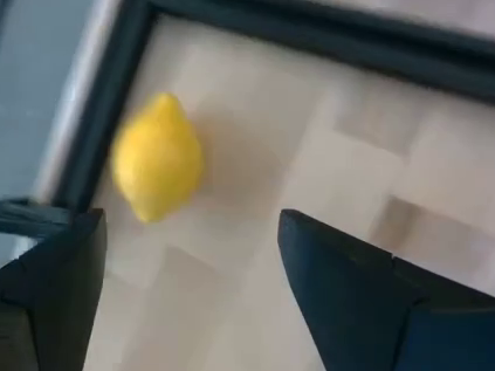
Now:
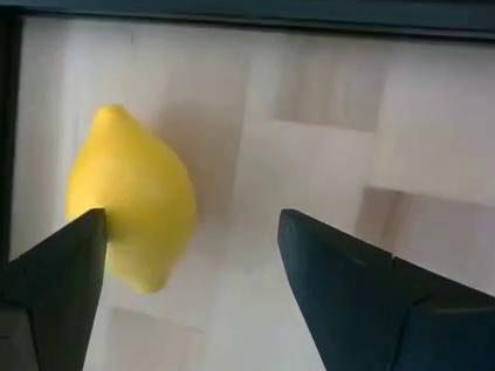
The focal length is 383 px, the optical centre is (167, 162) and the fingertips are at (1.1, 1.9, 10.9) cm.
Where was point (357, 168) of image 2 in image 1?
[386, 180]
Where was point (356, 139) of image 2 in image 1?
[388, 159]
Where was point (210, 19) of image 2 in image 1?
[303, 46]
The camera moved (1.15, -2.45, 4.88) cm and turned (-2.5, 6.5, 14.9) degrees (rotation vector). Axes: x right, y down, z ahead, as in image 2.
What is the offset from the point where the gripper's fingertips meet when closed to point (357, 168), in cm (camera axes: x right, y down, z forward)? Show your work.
Same point in image 1: (386, 180)
Lens distortion: small
Without the rotation = (386, 180) rotated by (2.5, -6.5, -14.9) degrees = (328, 114)
Disparity in y = 114 - 168 = -54 px
Pixels from centre = 114 - 162 = -48 px
Depth = (focal length × move down - pixels from centre × move ahead) / disparity = (383 × (-2.45) - (-48) × 4.88) / (-54) = (-938.35 - (-234.24)) / (-54) = -704.11 / (-54) = 13.0 cm
Right of the camera = (x - centre x) × depth / focal length = (357 - 167) × 13.0 / 383 = 6.4 cm
Down from the camera = (y - centre y) × depth / focal length = (168 - 162) × 13.0 / 383 = 0.2 cm
Offset = (right, down, depth) - fingertips = (6.4, 0.2, 13.0) - (1.1, 1.9, 10.9) = (5.3, -1.7, 2.1) cm
Between the fingers? no
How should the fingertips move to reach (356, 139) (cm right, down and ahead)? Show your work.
Same point in image 1: (388, 159)
Lens distortion: small
Without the rotation = (388, 159) rotated by (2.5, -6.5, -14.9) degrees = (325, 95)
Disparity in y = 95 - 139 = -44 px
Pixels from centre = 95 - 162 = -67 px
Depth = (focal length × move down - pixels from centre × move ahead) / disparity = (383 × (-2.45) - (-67) × 4.88) / (-44) = (-938.35 - (-326.96)) / (-44) = -611.39 / (-44) = 13.9 cm
Right of the camera = (x - centre x) × depth / focal length = (356 - 167) × 13.9 / 383 = 6.9 cm
Down from the camera = (y - centre y) × depth / focal length = (139 - 162) × 13.9 / 383 = -0.8 cm
Offset = (right, down, depth) - fingertips = (6.9, -0.8, 13.9) - (1.1, 1.9, 10.9) = (5.8, -2.7, 3.0) cm
Between the fingers? no
